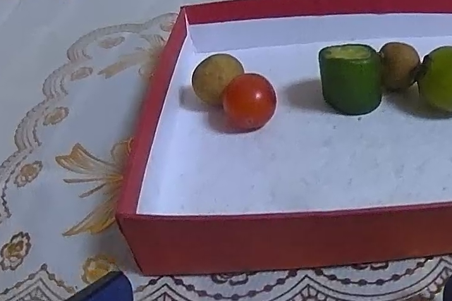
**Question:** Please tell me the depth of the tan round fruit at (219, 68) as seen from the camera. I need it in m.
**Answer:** 0.237

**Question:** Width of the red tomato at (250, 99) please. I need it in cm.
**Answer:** 2.6

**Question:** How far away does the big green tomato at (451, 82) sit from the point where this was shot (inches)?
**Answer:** 8.7

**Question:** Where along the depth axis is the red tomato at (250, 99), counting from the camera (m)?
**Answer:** 0.223

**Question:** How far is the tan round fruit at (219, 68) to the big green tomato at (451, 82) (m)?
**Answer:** 0.117

